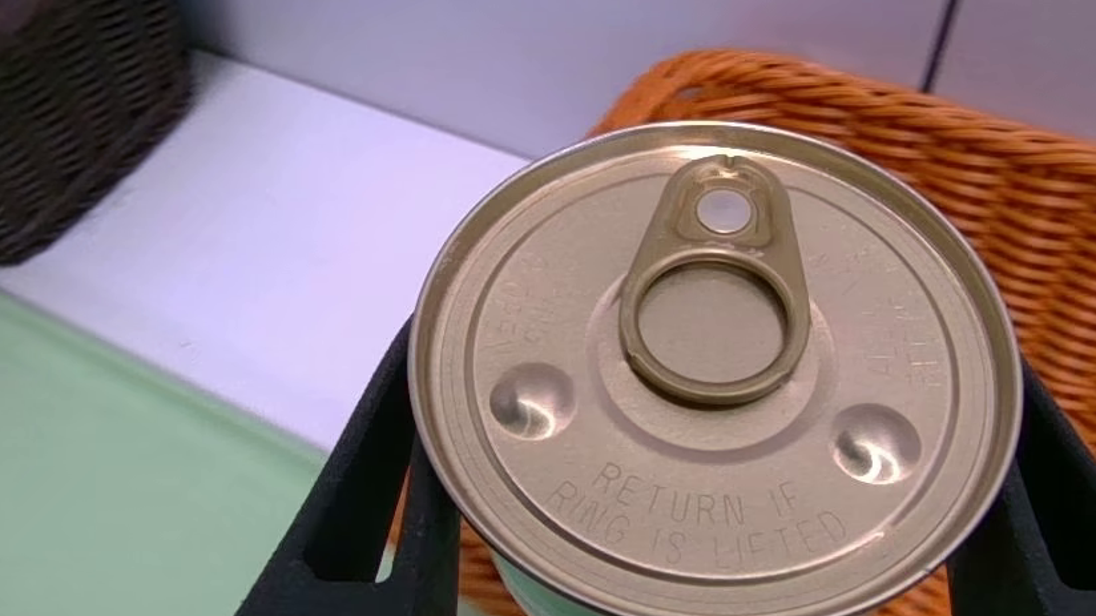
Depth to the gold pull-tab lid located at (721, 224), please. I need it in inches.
~4.0 inches

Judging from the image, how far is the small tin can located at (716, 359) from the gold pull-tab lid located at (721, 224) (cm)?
~1.8 centimeters

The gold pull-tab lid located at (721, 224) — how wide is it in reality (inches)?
~0.8 inches

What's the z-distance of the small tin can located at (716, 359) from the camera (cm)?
~9.5 centimeters

